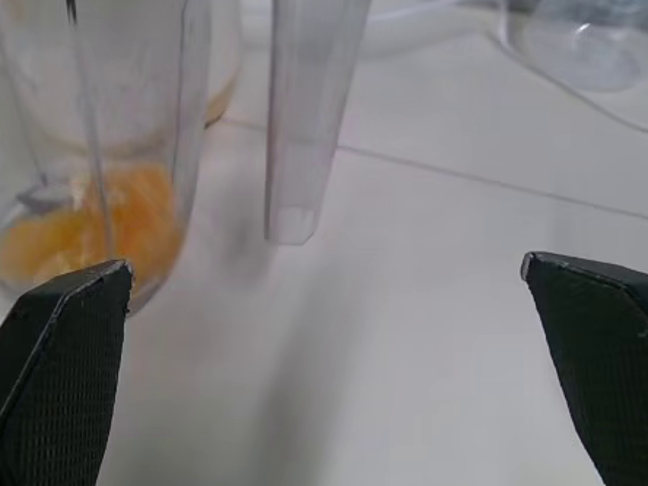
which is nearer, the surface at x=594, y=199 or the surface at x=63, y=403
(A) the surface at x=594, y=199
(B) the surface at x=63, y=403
B
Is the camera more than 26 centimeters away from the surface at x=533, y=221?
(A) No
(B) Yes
B
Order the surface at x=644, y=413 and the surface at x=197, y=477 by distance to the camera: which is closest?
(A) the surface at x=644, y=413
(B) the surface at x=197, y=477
A
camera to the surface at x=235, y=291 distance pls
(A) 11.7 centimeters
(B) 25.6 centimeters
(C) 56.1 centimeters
B
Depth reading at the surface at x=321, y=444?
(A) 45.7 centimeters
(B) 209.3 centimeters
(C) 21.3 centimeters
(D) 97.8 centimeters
C
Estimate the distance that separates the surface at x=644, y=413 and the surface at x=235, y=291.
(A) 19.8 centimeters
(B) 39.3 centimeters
A
